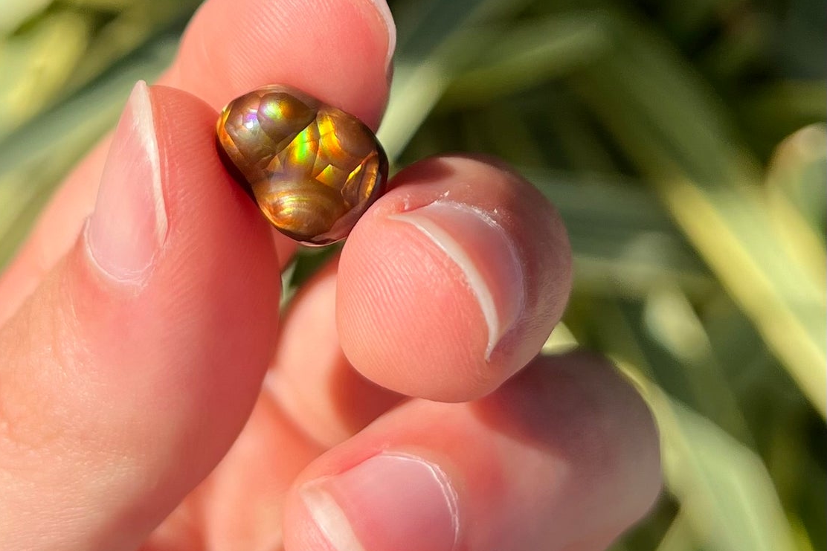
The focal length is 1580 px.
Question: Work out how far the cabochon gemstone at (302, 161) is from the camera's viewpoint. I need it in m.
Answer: 0.105 metres

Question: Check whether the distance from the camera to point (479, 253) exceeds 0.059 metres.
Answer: yes

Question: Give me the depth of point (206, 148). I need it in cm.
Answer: 10.8 centimetres

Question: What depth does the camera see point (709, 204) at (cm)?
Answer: 15.3 centimetres

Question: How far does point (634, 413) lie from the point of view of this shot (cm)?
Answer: 13.0 centimetres

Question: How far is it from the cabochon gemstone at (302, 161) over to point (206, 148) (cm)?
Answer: 0.7 centimetres

